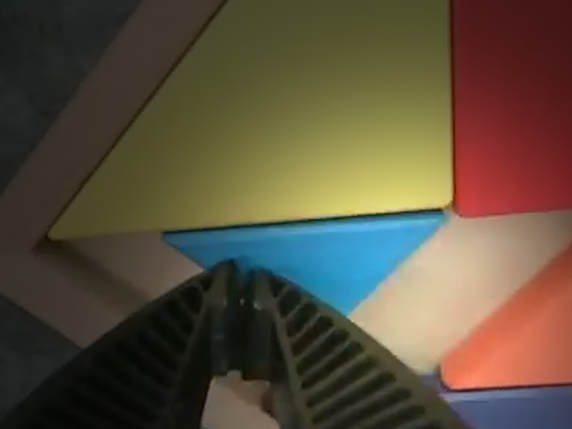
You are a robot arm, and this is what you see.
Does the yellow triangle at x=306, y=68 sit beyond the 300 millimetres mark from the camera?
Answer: No.
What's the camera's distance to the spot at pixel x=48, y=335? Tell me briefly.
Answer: Maybe 140 millimetres.
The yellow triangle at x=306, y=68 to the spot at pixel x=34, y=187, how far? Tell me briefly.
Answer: About 51 millimetres.
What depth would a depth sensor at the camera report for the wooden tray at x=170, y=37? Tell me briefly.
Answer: 110 millimetres from the camera.
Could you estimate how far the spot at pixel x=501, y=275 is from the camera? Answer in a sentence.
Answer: The spot at pixel x=501, y=275 sits about 137 millimetres away.
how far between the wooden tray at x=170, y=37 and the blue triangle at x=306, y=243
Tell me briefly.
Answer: Best guess: 44 millimetres.
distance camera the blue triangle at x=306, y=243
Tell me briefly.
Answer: Roughly 128 millimetres from the viewpoint.
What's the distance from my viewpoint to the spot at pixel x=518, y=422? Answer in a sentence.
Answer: The spot at pixel x=518, y=422 sits about 143 millimetres away.
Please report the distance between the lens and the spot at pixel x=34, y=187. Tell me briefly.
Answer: 119 millimetres or so.
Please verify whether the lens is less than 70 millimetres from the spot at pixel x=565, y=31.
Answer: No.
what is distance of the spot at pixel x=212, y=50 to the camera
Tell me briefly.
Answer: About 111 millimetres from the camera.
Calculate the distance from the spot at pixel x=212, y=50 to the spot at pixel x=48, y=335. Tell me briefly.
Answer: Approximately 68 millimetres.
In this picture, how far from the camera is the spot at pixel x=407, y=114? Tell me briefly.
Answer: 116 millimetres or so.
